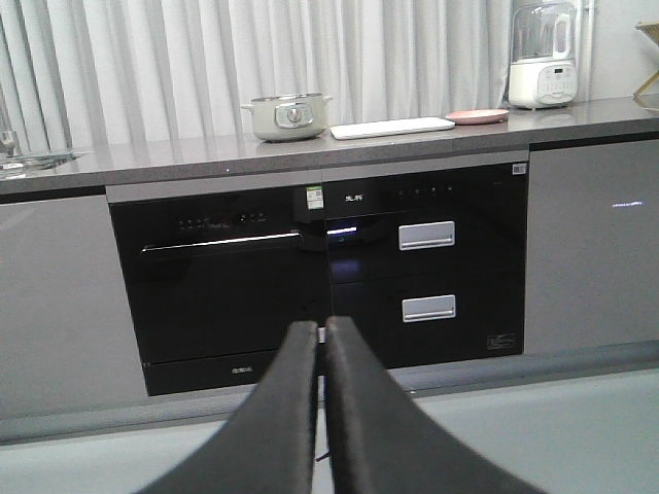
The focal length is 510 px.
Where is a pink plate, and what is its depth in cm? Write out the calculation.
Pixel: (470, 117)
Opposite edges: (445, 116), (507, 116)
Apparent size = 507 - 445 = 62 px
Real size ≈ 20.0 cm
Depth = focal length · real size / apparent size = 510 · 20.0 / 62 = 164.5 cm
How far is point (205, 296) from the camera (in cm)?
149.8
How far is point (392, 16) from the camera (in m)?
1.920
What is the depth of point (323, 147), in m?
1.453
